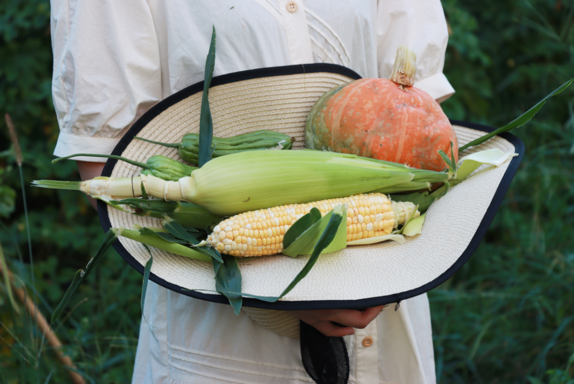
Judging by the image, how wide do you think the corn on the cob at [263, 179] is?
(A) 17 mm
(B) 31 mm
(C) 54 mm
(C)
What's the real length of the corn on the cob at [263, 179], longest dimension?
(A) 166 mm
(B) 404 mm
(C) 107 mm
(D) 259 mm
(B)
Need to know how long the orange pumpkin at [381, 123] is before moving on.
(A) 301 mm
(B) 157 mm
(B)
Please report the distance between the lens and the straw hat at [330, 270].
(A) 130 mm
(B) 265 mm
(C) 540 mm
(C)
